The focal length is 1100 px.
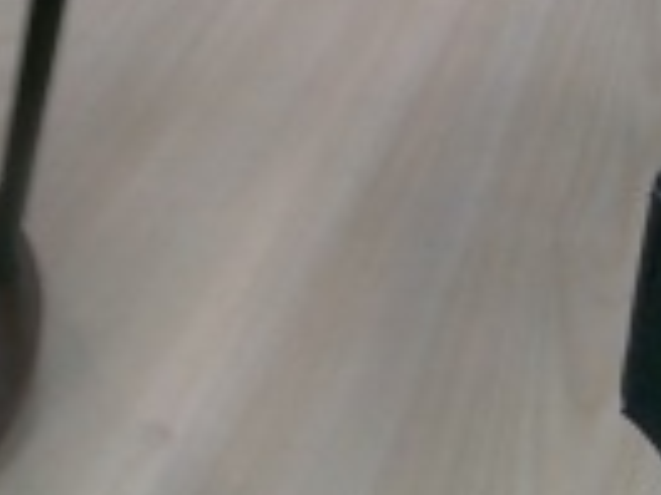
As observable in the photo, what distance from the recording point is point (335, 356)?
250 mm

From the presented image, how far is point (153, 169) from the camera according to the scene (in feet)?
0.899

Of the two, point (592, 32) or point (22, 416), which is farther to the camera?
point (592, 32)

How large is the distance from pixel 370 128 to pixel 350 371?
0.089m

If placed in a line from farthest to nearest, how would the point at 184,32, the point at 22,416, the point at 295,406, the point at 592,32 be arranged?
the point at 592,32
the point at 184,32
the point at 295,406
the point at 22,416

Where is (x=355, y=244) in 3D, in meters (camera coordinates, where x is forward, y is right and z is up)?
(0.278, 0.005, 0.001)

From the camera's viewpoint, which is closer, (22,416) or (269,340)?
(22,416)

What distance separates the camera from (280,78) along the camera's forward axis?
0.319m

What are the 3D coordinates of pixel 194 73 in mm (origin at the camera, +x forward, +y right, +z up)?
(307, -39, 49)

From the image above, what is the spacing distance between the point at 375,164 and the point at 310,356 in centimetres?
7.4

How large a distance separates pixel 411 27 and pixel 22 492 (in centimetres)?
21.3

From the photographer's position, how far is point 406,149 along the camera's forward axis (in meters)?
0.312

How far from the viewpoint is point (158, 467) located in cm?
21.5

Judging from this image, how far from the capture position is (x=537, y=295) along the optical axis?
0.286 meters

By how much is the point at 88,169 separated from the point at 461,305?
96 mm

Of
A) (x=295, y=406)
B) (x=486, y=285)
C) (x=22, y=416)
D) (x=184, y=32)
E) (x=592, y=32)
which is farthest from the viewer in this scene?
(x=592, y=32)

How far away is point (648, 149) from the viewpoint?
349mm

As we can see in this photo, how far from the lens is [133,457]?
215 mm

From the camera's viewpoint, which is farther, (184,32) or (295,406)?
(184,32)

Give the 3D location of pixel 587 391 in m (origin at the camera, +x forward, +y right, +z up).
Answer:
(0.268, 0.057, -0.032)

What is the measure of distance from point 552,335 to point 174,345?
0.311 feet

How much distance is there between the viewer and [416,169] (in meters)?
0.308

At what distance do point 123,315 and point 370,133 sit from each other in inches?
4.09
